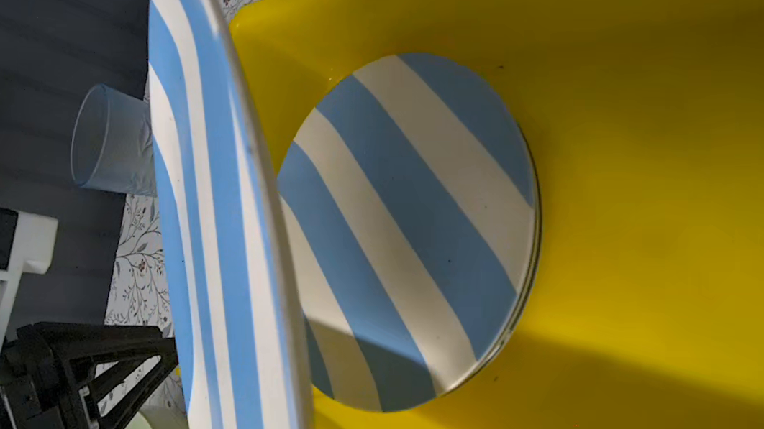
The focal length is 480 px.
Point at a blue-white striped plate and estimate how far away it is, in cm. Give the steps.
Position in the image: (408, 169)
Endpoints: (384, 58), (444, 392)
Apparent size = √((444 - 384)² + (392 - 58)²) = 339 px
Actual size ≈ 18.6 cm
Distance = focal length × actual size / apparent size = 480 × 18.6 / 339 = 26.3 cm
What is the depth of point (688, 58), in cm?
22.3
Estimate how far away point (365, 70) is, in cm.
31.0
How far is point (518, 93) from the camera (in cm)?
28.0
